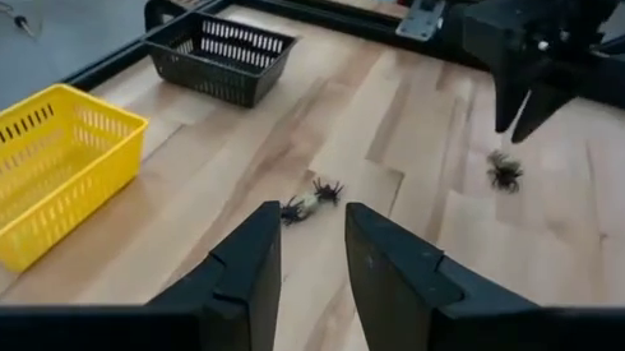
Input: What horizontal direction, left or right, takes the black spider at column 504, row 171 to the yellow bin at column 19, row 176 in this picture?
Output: left
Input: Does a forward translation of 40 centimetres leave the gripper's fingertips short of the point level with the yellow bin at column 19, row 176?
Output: nope
